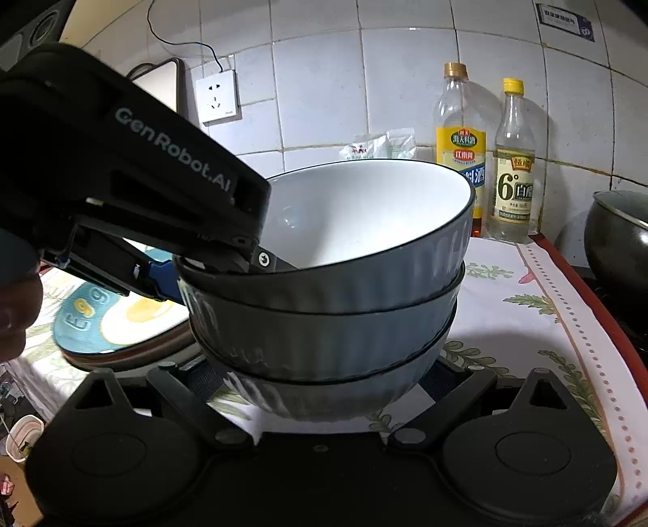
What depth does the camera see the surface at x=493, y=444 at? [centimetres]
4.9 centimetres
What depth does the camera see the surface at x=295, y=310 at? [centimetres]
6.6 centimetres
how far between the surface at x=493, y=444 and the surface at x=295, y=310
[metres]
0.053 metres
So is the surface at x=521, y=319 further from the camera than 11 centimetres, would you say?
yes
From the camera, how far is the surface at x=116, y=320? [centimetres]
23.8 centimetres
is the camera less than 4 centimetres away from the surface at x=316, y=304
no
